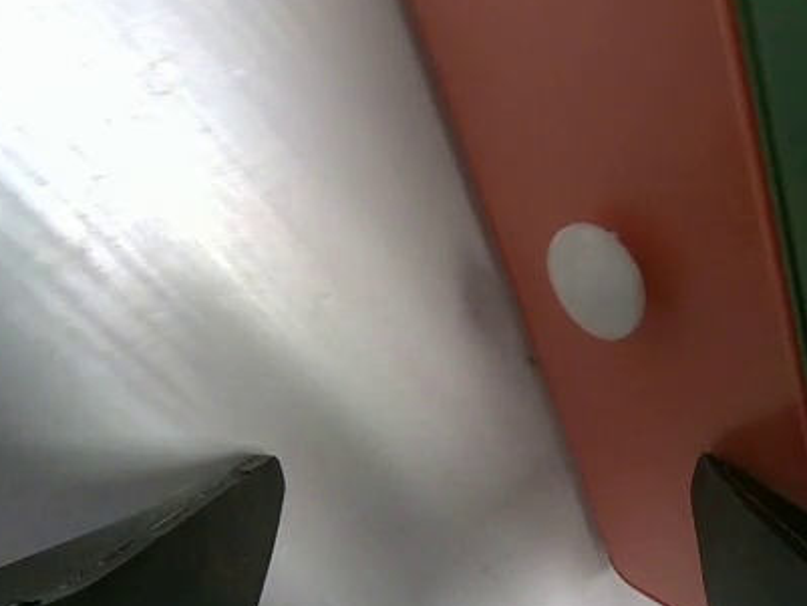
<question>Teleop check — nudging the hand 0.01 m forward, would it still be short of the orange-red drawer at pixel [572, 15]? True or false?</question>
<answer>True</answer>
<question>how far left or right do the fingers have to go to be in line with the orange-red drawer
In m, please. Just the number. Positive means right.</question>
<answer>0.014</answer>
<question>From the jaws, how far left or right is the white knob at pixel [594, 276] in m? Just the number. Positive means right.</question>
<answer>0.019</answer>
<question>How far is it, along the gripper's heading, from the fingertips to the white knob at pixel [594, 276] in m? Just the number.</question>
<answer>0.017</answer>
